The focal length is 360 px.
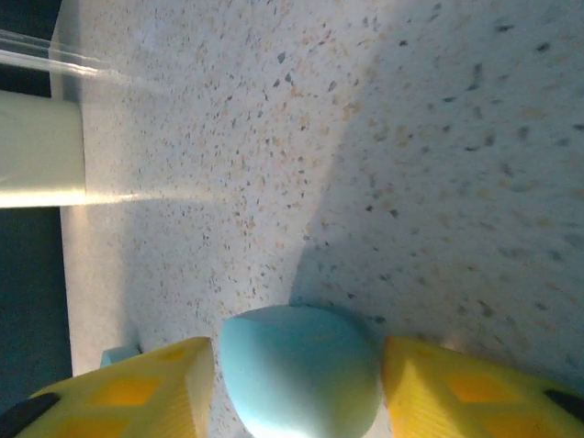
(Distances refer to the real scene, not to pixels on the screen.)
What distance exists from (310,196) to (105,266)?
320 millimetres

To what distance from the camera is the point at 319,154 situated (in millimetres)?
118

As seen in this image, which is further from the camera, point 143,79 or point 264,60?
point 143,79

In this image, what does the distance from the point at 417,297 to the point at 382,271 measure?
1.2 cm

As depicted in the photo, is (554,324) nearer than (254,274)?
Yes

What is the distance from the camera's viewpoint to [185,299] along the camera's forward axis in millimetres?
211

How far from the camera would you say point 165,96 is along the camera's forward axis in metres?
0.216

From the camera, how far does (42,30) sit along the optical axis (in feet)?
1.901

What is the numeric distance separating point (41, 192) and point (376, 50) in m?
0.417

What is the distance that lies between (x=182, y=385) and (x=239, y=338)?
0.035 metres

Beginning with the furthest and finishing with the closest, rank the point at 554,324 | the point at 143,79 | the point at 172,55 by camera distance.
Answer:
the point at 143,79 → the point at 172,55 → the point at 554,324

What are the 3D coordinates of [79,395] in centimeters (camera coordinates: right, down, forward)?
(-3.8, 3.1, 6.3)

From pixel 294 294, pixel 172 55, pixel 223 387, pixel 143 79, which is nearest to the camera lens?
pixel 294 294

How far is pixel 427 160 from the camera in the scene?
8.9cm

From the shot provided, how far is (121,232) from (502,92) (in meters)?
0.306

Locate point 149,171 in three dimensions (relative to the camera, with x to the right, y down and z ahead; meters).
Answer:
(-0.097, -0.033, 0.245)

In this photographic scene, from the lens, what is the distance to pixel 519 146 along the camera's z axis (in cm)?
7.3

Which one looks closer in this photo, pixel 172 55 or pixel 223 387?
pixel 223 387

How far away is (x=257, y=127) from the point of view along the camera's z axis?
144 mm

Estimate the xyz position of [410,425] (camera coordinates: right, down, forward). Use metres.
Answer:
(0.024, 0.042, 0.072)

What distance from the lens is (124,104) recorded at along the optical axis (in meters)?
0.282

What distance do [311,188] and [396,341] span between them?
57 millimetres

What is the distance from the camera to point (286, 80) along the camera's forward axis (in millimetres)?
130
